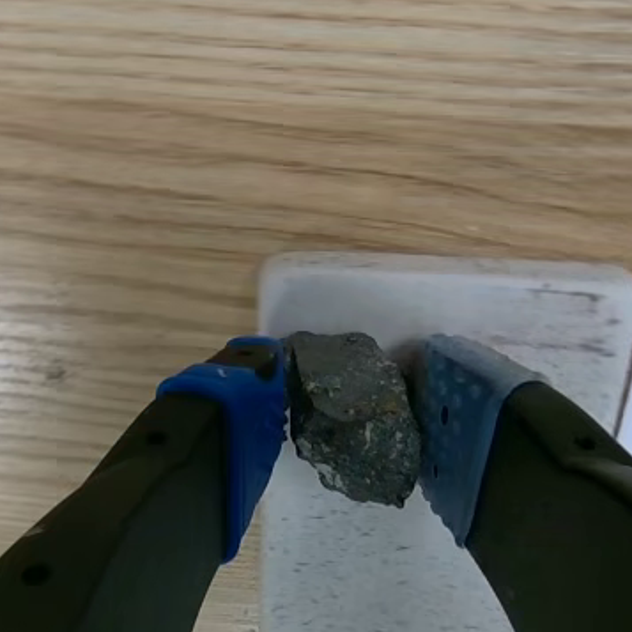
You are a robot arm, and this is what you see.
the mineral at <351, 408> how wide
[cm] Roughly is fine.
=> Looks like 2 cm.
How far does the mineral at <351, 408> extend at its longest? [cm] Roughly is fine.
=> 3 cm or so.
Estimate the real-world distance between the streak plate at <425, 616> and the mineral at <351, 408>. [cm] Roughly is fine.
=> Looks like 5 cm.
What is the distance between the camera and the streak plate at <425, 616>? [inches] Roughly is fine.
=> It's 5 in away.
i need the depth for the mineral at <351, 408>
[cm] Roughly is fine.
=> Its depth is about 12 cm.
